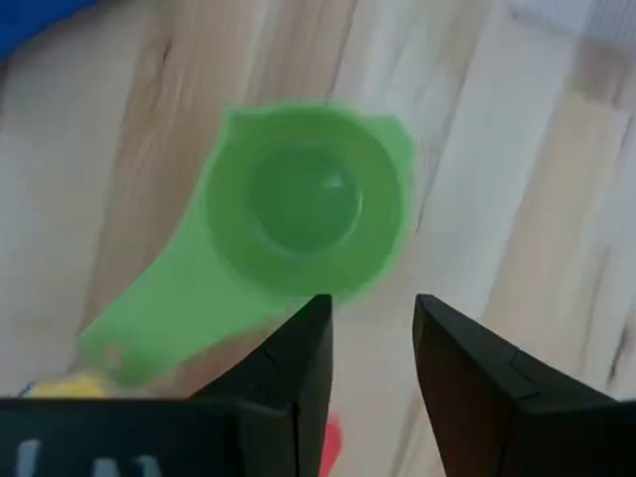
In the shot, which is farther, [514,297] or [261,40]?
[514,297]

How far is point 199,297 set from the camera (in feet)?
0.604

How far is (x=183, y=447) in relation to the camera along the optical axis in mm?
34

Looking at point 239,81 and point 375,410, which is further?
point 375,410

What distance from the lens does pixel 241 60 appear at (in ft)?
0.564

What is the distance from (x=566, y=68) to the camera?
184mm

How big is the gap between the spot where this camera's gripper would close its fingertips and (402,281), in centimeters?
8.6

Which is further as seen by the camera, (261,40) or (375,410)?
(375,410)

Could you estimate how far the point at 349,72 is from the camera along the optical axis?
0.176 meters

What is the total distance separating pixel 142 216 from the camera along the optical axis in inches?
6.99

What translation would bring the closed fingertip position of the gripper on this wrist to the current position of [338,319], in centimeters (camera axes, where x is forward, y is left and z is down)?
(8.3, 0.6, 1.7)

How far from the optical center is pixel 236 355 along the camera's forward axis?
19.0 cm

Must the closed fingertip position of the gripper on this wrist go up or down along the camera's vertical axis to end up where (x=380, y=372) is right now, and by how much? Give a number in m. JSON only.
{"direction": "down", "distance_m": 0.043}

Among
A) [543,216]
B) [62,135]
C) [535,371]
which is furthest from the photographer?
[543,216]

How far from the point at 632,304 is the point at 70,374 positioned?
0.859 ft

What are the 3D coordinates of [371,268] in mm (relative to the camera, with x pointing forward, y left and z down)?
(190, -24, 13)

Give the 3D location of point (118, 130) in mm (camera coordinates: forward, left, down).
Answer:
(172, 78, -42)

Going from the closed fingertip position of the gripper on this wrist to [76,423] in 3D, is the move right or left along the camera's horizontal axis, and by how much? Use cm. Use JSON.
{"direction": "left", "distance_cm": 3.5}

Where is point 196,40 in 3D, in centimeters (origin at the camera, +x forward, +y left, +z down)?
(16.9, 4.7, -7.7)

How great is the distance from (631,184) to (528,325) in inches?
3.23

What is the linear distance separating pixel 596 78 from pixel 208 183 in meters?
0.176

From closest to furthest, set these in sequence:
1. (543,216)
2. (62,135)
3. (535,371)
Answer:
1. (535,371)
2. (62,135)
3. (543,216)

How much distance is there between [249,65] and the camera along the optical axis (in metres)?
0.172

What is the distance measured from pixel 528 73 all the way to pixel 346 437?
18.4cm

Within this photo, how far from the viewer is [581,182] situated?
19.2cm

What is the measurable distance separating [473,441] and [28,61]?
19.3 cm

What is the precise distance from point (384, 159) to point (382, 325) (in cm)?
7.4
